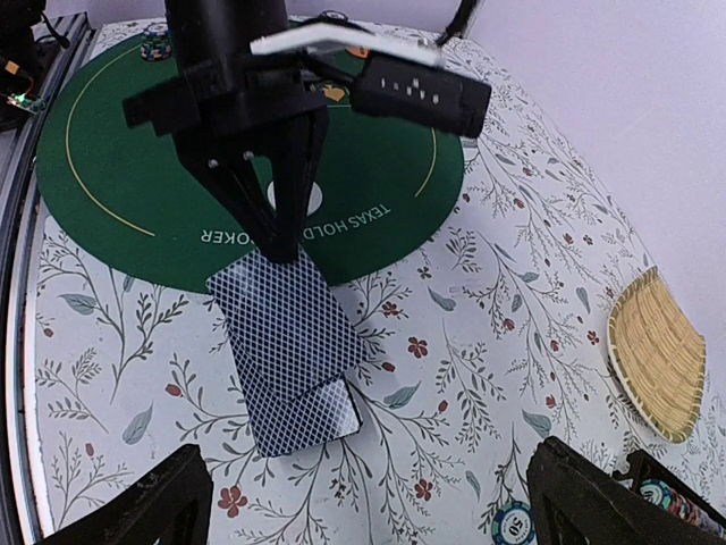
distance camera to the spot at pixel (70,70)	35.8 cm
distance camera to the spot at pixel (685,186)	39.4 cm
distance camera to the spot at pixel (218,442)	20.9 cm
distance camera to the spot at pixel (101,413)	19.3 cm
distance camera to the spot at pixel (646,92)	41.3 cm
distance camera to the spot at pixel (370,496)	21.6 cm
